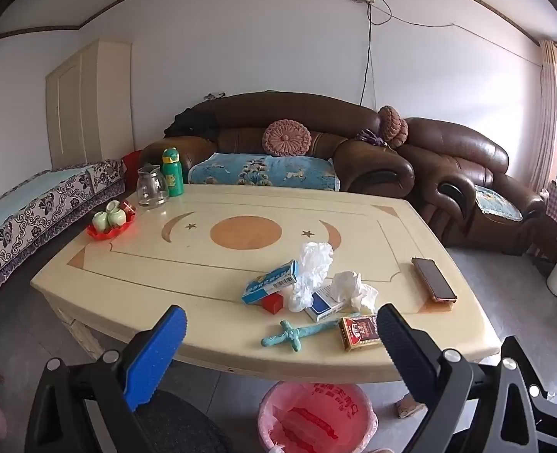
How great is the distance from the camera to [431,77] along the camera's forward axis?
156.9 centimetres

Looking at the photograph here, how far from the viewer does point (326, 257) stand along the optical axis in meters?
0.471

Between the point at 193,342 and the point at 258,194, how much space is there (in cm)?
68.1

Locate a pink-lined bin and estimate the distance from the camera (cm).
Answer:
[318, 423], 53.6 cm

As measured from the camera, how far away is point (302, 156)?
5.563 ft

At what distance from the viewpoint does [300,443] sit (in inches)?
19.01

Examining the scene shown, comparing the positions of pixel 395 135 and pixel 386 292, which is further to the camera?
pixel 395 135

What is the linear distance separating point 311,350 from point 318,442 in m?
0.452

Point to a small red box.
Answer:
(274, 302)

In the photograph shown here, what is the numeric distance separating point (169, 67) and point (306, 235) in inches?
96.57

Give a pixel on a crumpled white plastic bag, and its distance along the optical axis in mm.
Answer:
(310,273), 434 mm

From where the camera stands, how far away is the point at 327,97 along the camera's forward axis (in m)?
1.764

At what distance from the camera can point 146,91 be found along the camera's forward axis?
206.0 cm

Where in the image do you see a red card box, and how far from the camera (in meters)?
(359, 333), 0.358 meters

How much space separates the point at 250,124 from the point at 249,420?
6.433ft

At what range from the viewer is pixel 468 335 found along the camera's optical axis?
34.2 cm

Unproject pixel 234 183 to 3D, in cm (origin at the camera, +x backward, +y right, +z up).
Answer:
(-141.0, -26.4, 26.1)

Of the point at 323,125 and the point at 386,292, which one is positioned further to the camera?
the point at 323,125

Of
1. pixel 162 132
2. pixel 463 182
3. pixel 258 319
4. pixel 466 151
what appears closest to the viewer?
pixel 258 319

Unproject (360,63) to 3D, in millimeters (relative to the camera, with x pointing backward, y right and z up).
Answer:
(-1676, 729, 1481)

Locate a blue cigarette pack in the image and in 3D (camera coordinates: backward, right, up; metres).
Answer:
(324,307), at (-0.418, 0.086, -0.151)

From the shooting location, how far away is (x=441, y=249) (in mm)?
630

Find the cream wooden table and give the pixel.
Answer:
(168,257)
